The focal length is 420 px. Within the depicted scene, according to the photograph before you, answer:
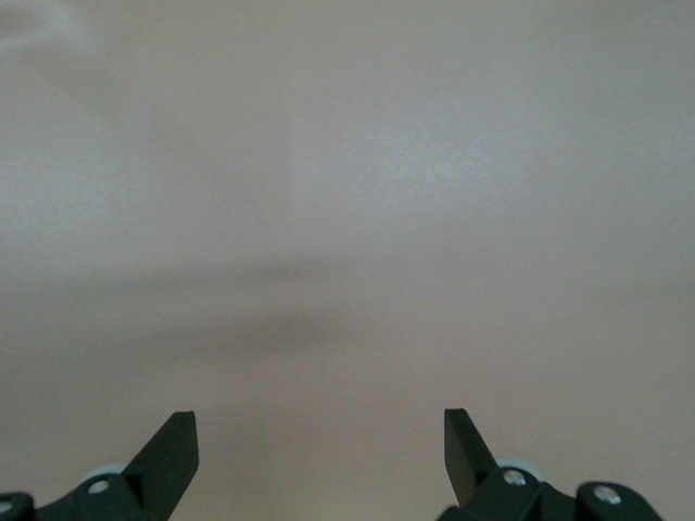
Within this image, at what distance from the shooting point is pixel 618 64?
581 millimetres

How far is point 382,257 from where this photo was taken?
0.62m

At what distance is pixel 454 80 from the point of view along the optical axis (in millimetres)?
587

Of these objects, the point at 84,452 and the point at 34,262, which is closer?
the point at 34,262

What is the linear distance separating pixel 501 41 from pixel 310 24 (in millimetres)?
266

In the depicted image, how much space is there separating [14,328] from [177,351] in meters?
0.25

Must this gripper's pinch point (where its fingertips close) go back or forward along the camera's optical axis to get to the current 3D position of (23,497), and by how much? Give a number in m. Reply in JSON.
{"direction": "back", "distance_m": 0.065}

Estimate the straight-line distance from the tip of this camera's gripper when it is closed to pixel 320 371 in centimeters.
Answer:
49.6

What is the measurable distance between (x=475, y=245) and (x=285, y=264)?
0.924 feet

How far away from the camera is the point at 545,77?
0.58m

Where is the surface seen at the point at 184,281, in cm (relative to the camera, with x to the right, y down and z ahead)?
(-24.9, 2.9, 62.8)

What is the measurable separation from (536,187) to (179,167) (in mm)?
518

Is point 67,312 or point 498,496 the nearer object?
point 498,496

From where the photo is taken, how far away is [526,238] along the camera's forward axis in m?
0.62

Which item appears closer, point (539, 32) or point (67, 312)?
point (539, 32)

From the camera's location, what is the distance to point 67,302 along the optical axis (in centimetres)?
63.3

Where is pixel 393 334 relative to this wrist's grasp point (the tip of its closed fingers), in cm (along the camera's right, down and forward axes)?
(7.7, 5.0, 47.4)

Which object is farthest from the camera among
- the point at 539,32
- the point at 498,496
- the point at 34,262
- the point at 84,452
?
the point at 84,452

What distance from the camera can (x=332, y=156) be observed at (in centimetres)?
60.2

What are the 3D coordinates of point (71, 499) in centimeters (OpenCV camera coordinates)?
(-6.8, 5.8, 10.2)

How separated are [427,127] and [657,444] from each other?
614mm

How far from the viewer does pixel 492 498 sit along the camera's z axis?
98mm

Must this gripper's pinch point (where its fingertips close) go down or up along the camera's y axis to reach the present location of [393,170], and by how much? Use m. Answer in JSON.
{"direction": "up", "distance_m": 0.191}

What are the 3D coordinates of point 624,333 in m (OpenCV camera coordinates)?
(0.419, 0.109, 0.635)

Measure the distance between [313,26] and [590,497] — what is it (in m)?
0.62

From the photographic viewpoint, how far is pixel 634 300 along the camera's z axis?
0.63 m

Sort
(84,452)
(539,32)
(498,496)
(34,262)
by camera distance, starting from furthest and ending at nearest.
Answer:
(84,452), (34,262), (539,32), (498,496)
